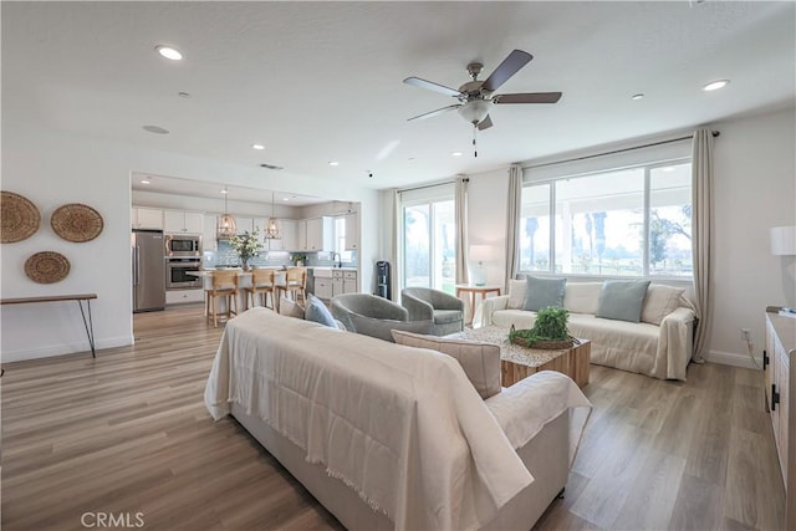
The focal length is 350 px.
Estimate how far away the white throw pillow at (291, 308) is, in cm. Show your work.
Edge pixels: (278, 305), (304, 311)
True size ≈ 19.9 cm
Apparent size = √((304 - 278)² + (311 - 305)²) = 27 px
Depth = focal length × true size / apparent size = 350 × 19.9 / 27 = 258.0 cm
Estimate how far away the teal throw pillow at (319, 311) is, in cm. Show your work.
Edge pixels: (304, 314), (338, 324)
True size ≈ 24.1 cm
Apparent size = √((338 - 304)² + (324 - 314)²) = 35 px
Depth = focal length × true size / apparent size = 350 × 24.1 / 35 = 241.0 cm
